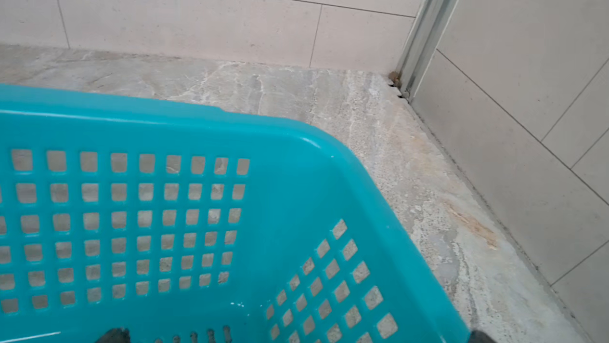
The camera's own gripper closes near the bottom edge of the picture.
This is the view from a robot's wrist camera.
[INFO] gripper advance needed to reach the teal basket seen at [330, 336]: 2.4 inches
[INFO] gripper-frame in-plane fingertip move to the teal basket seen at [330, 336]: 0.6 inches to the right / 3.4 inches down
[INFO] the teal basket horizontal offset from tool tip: 0.6 inches to the right
